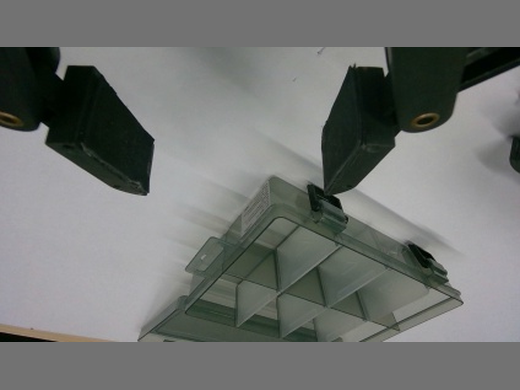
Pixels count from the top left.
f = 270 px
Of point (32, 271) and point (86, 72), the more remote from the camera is point (32, 271).
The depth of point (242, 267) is 190 mm.
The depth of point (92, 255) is 224 mm.
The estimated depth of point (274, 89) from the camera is 145 mm.
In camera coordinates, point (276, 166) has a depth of 176 mm.
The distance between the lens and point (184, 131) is 158 mm.
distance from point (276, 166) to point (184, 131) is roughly 62 mm
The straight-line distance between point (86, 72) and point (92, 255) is 201 mm.
